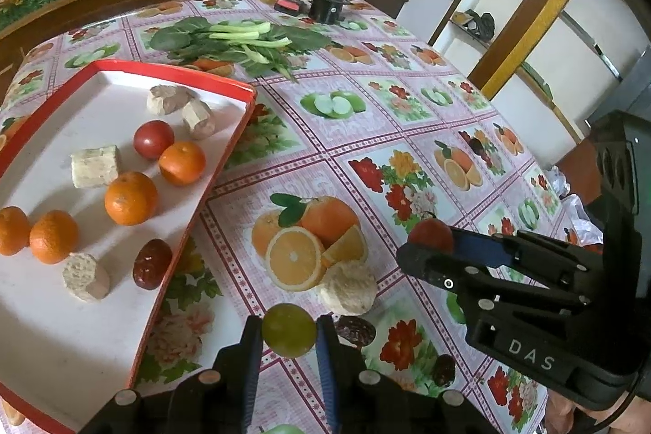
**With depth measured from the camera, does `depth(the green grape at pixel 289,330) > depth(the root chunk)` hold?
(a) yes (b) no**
b

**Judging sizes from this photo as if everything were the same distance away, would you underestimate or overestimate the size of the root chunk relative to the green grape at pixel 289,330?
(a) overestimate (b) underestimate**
b

